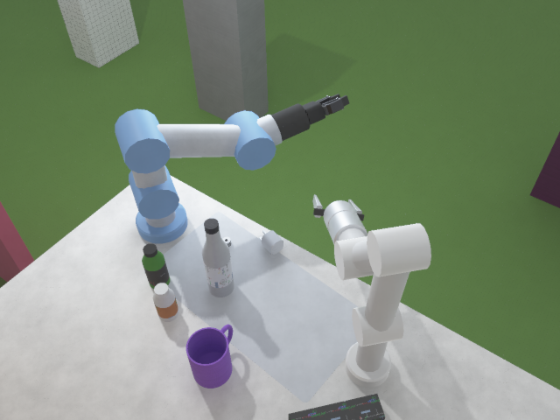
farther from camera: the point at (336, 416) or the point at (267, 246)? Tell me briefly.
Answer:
The point at (267, 246), by depth.
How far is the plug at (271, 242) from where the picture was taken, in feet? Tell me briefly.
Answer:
Roughly 4.4 ft from the viewpoint.
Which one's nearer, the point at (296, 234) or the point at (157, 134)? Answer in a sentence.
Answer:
It's the point at (157, 134).
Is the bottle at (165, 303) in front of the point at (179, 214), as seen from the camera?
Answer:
Yep
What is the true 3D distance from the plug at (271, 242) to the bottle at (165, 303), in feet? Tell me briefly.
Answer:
~1.0 ft
